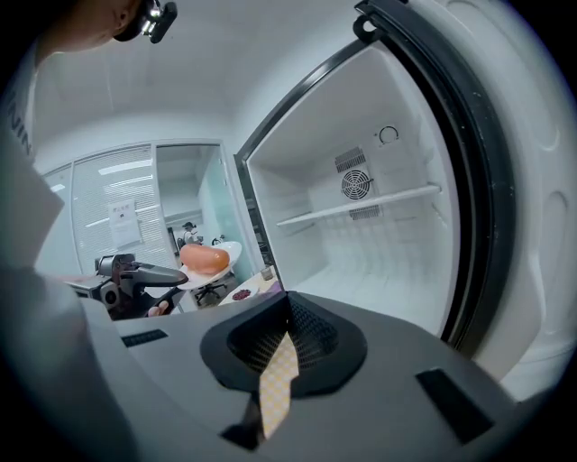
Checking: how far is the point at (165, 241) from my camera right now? 44.0 in
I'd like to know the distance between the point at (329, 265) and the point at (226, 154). 74.0 in
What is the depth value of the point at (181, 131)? 48.6 in
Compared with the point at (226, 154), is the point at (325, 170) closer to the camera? yes
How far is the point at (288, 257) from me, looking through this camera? 15.3 in
